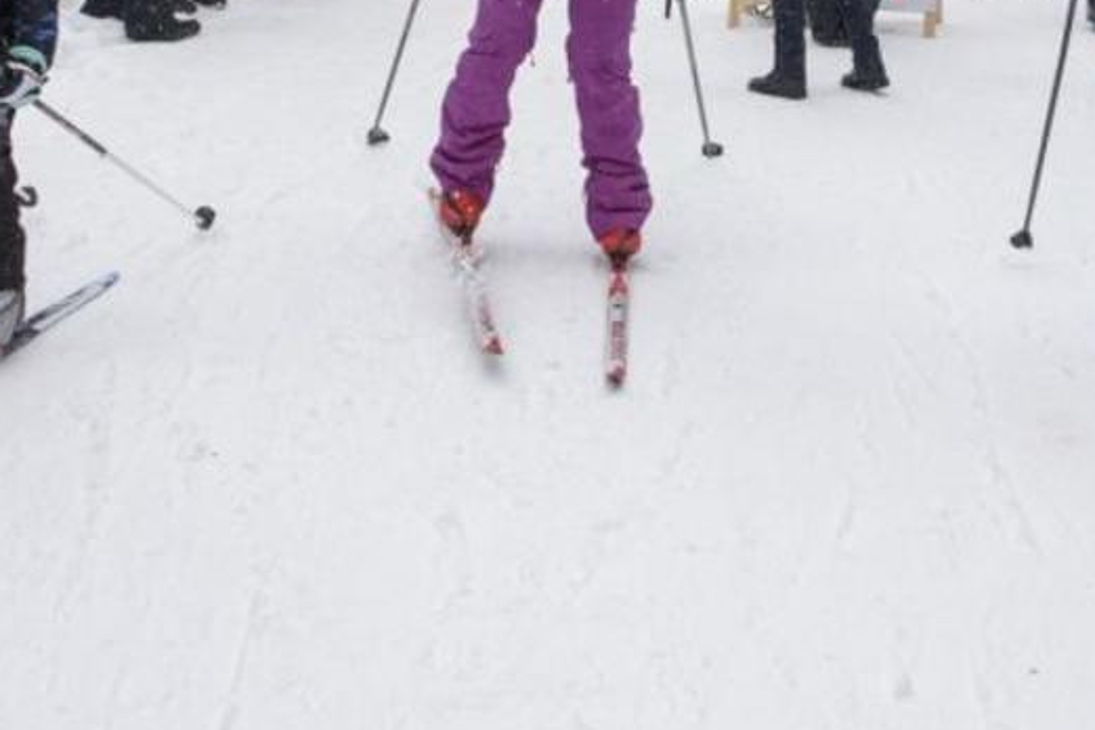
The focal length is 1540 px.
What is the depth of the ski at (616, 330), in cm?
469.5
